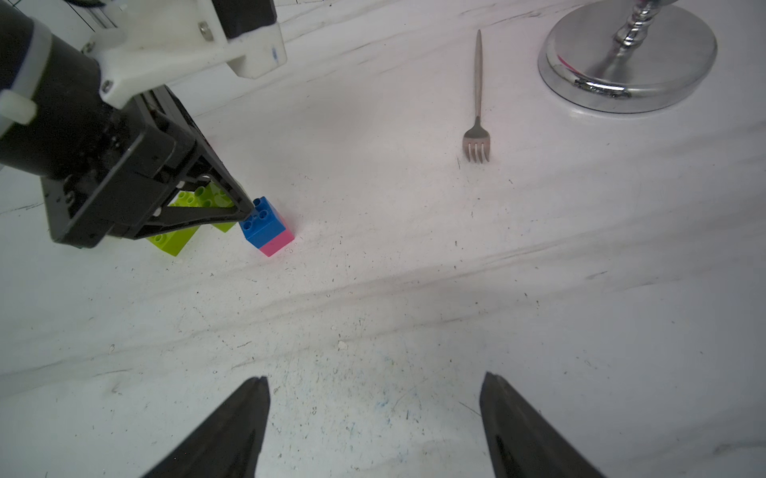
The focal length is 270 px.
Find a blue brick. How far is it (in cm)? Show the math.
Position in the image: (261, 226)
Opposite edges: (244, 233), (275, 211)
Apparent span = sqrt((275 - 244)^2 + (233 - 211)^2) = 38 px
Physical span: about 3.4 cm
Distance = focal length * physical span / apparent span = 270 * 3.4 / 38 = 24.2 cm
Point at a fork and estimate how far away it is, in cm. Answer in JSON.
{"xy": [477, 136], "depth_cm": 28.5}
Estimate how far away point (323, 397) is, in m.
0.21
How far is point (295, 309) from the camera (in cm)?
24.5
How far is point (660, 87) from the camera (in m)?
0.25
